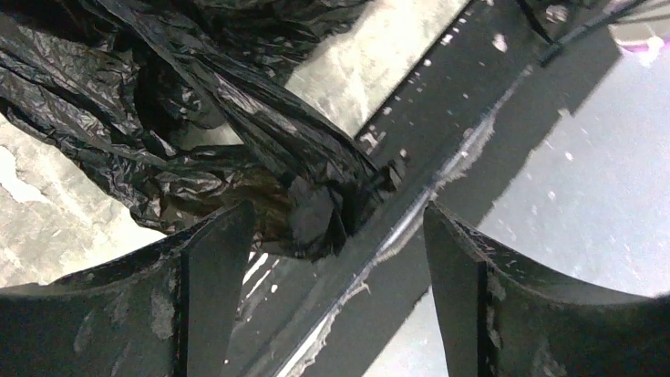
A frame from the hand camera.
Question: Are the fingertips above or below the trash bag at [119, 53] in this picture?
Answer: below

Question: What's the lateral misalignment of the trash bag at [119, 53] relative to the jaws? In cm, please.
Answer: left: 8.6 centimetres

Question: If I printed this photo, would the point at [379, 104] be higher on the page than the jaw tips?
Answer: yes

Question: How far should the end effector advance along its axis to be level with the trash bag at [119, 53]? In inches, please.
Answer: roughly 1.9 inches

